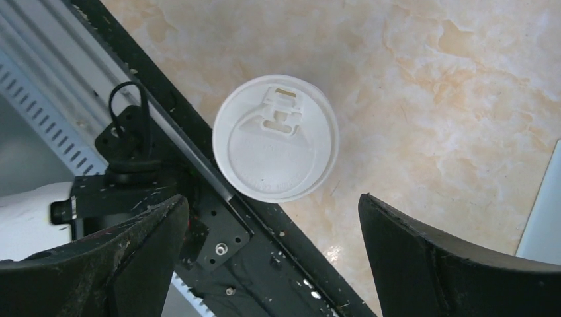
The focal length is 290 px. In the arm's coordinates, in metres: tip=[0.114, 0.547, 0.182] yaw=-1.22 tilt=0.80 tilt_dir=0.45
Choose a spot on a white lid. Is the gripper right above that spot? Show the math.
White lid: pixel (275, 132)
Where the gripper would land: (281, 184)
Gap right in the image ≈ -0.004 m
Gap up in the image ≈ 0.036 m
Image right, in the arm's axes = (cos(yaw), sin(yaw)) = (cos(-1.22), sin(-1.22)) = (0.344, -0.939)
Image up, in the arm's axes = (-sin(yaw), cos(yaw)) = (0.939, 0.344)
Move = gap right · image right + gap up · image up = -0.004 · (0.344, -0.939) + 0.036 · (0.939, 0.344) = (0.032, 0.016) m
Target = tip + move = (0.114, 0.547) + (0.032, 0.016) = (0.146, 0.563) m
Length of the move = √(0.032² + 0.016²) = 0.036 m
Lined up (within 0.02 m)? 0.036 ≥ 0.02, so no
